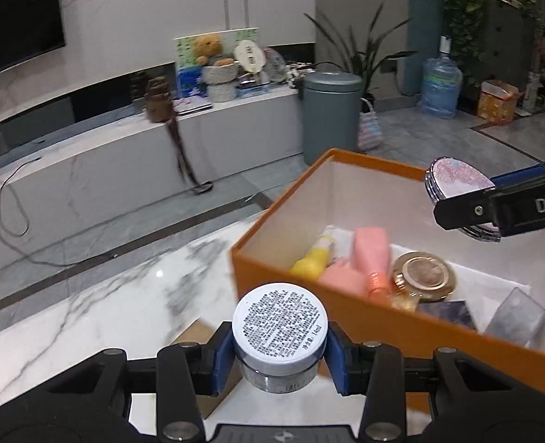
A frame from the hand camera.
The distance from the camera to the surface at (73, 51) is 1069 millimetres.
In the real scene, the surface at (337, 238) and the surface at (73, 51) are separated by 1279 millimetres, point to point.
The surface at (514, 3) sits 1950 millimetres from the camera.
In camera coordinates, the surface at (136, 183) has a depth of 1239 millimetres.
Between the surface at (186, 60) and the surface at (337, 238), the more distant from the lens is the surface at (186, 60).
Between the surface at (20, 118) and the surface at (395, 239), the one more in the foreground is the surface at (395, 239).
